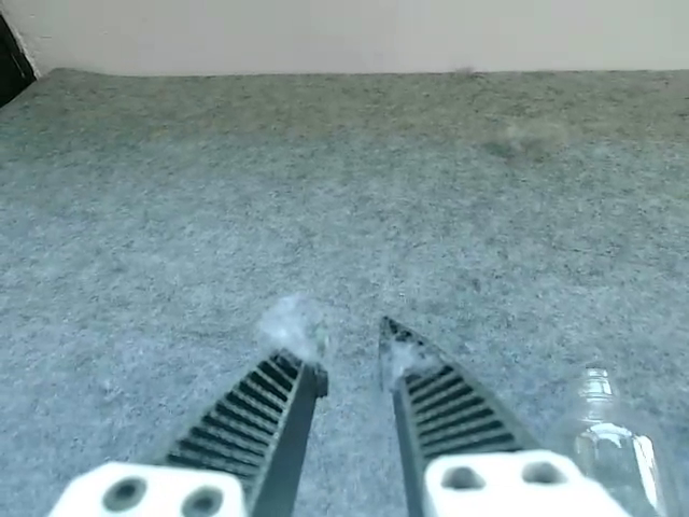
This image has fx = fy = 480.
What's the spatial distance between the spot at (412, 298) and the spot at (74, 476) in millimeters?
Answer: 174
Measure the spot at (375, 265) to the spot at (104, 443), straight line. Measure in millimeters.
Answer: 158
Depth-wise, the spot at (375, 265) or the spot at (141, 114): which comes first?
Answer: spot at (375, 265)
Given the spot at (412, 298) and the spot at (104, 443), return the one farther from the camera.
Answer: spot at (412, 298)
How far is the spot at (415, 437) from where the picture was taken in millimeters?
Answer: 93
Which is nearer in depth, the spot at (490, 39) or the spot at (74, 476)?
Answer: spot at (74, 476)
